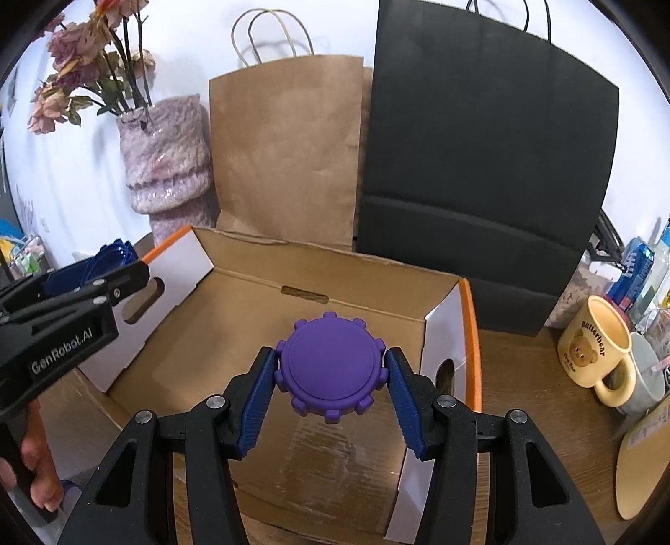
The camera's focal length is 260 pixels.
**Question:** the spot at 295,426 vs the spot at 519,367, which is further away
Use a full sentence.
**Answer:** Comparing the spot at 295,426 with the spot at 519,367, the object at greater depth is the spot at 519,367.

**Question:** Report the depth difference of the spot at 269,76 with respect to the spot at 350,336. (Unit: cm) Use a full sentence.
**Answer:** How much farther the spot at 269,76 is than the spot at 350,336 from the camera: 8.9 cm.

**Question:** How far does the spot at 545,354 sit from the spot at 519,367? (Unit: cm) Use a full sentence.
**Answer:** The 3D distance between the spot at 519,367 and the spot at 545,354 comes to 5.8 cm.

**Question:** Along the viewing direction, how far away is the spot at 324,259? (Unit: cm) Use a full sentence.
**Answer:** Relative to the camera, the spot at 324,259 sits at a depth of 25.7 cm.

